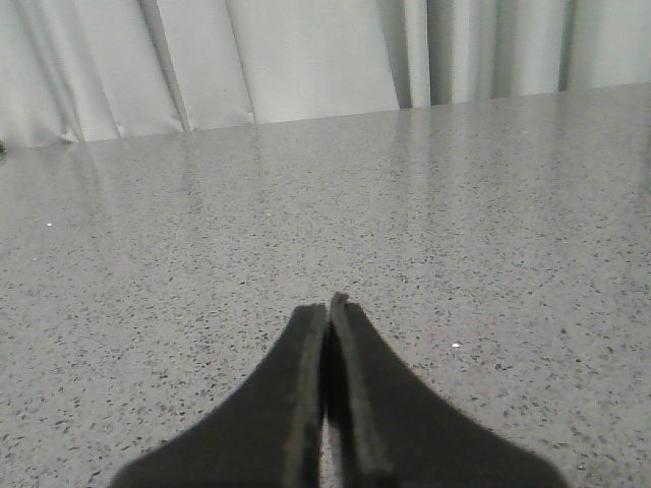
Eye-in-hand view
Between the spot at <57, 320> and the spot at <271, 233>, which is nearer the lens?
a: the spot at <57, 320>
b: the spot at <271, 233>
a: the spot at <57, 320>
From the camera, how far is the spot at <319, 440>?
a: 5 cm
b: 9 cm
b: 9 cm
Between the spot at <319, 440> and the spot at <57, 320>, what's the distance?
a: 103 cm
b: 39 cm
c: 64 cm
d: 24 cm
d: 24 cm
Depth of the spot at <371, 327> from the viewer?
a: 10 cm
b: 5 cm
a: 10 cm
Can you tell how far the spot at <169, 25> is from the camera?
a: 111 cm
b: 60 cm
b: 60 cm
